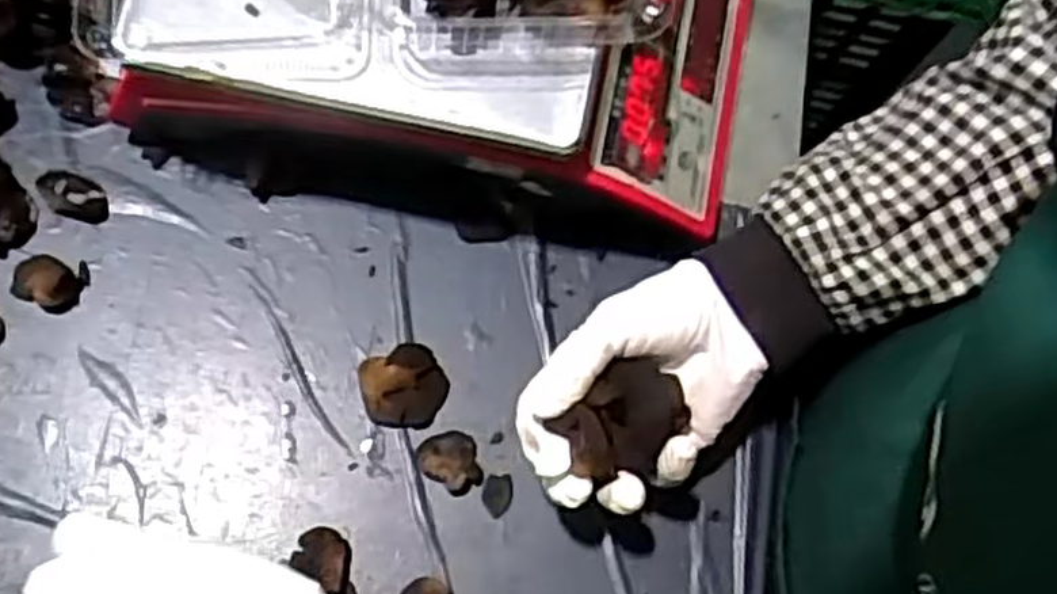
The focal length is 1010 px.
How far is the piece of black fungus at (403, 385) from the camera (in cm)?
53.7
